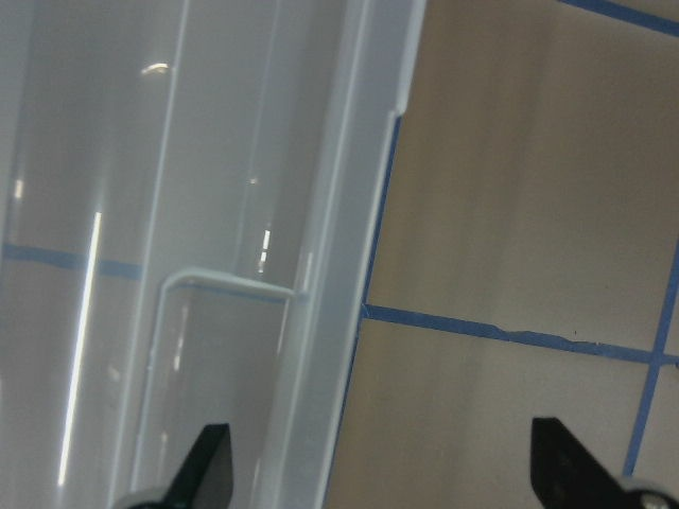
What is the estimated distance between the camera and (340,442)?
0.348 metres

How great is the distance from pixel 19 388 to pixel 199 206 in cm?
16.4

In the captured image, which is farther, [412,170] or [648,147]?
[648,147]

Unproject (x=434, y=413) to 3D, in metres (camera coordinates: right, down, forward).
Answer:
(0.067, 0.114, 0.355)

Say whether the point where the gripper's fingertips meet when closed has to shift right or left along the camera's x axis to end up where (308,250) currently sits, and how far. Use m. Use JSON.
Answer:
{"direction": "left", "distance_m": 0.034}

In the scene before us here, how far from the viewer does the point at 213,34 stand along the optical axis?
12.09 inches

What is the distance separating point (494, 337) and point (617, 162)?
154 millimetres

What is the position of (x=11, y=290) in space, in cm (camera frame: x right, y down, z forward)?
(-20.6, 2.2, 30.7)

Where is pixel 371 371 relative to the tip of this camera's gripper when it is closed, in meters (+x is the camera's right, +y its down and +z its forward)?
(0.009, 0.024, 0.186)

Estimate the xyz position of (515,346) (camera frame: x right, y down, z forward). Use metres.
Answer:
(0.126, 0.067, 0.358)

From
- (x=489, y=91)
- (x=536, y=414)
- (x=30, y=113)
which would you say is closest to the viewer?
(x=30, y=113)

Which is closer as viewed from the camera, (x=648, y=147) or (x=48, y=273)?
(x=48, y=273)

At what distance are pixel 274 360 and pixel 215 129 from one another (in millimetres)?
156

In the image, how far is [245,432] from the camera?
0.338 m

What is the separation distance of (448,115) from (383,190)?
6.7 cm

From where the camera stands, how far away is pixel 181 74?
1.008 ft

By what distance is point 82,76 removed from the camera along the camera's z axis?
11.78 inches

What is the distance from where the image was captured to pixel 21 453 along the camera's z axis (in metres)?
0.318

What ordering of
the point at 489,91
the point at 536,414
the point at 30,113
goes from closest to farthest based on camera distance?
1. the point at 30,113
2. the point at 489,91
3. the point at 536,414

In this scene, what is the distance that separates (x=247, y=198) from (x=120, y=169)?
0.263ft

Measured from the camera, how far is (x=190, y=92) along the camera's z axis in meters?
0.309

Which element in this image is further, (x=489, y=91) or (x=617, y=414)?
(x=617, y=414)

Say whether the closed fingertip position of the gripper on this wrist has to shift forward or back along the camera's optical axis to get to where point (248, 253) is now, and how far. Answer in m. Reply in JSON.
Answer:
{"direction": "forward", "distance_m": 0.165}

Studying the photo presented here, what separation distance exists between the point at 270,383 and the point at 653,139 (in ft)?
1.063

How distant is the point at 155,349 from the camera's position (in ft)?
1.061

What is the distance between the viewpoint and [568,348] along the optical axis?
36.4 cm

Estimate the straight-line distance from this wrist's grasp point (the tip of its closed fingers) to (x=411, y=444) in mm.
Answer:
215
